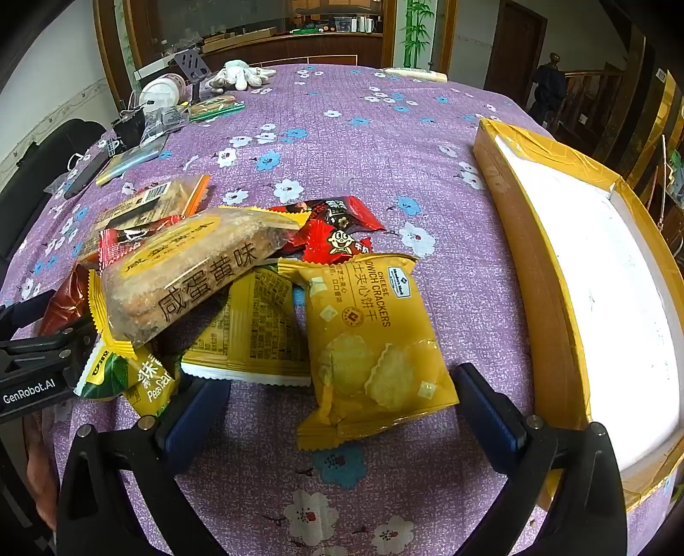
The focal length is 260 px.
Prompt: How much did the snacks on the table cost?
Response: The photo can't tell me that.

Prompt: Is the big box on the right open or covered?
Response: It is open at the top, with its white inside showing.

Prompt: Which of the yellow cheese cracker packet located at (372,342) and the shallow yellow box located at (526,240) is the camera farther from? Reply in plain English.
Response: The shallow yellow box is further.

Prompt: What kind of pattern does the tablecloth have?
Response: It has a floral pattern of white and blue flowers on purple.

